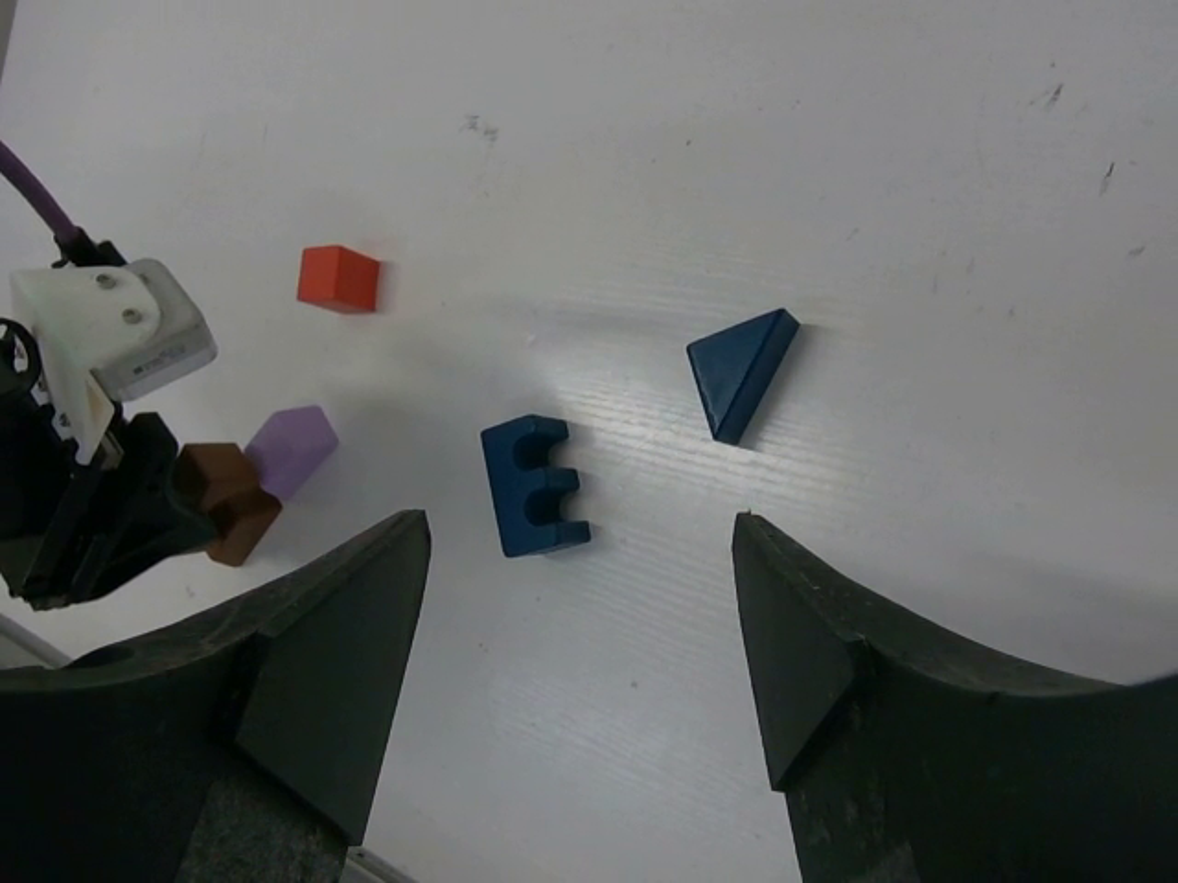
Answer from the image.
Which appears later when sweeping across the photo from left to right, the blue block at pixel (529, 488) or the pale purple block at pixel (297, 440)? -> the blue block
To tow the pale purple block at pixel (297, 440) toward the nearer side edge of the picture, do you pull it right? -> no
